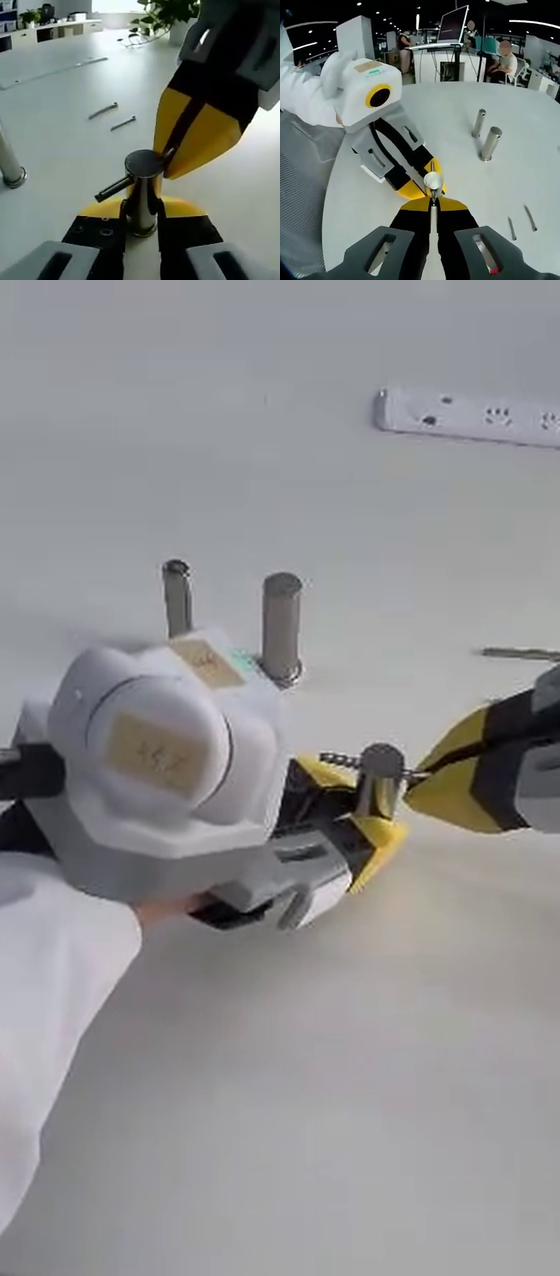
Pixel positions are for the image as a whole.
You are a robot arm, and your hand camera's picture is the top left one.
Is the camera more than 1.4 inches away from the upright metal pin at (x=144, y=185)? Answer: yes
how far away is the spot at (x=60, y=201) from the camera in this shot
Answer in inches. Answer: 5.5 inches
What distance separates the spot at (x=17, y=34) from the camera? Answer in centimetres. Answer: 193.2 centimetres
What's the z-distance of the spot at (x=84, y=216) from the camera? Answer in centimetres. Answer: 8.8 centimetres
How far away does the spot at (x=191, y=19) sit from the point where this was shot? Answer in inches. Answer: 23.9 inches
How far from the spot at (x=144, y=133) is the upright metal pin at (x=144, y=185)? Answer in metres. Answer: 0.132 metres
